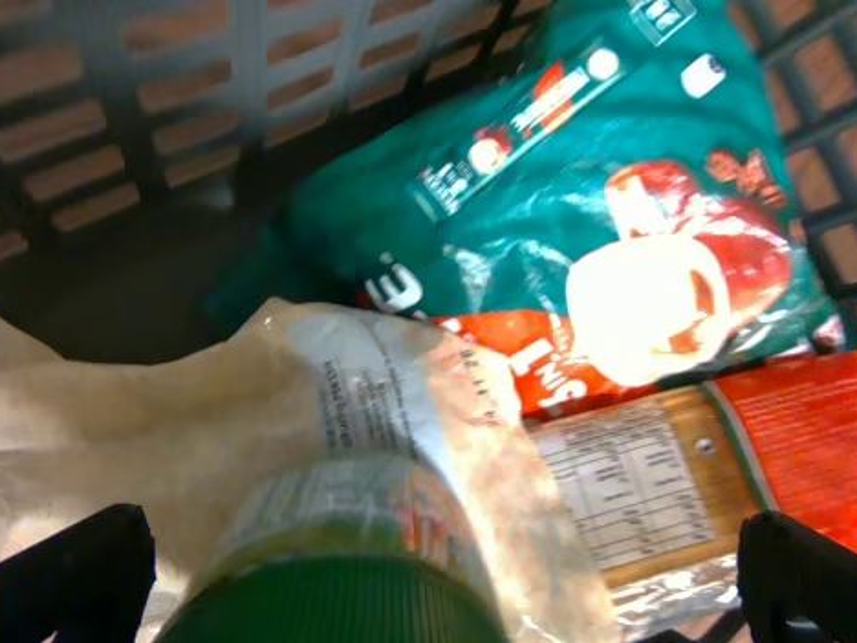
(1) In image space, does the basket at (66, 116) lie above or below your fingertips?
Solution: above
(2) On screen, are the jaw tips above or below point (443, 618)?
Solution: above
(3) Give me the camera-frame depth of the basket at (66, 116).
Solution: 14.0 centimeters
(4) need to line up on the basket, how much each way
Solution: 9.0 centimeters to the left, 5.6 centimeters up
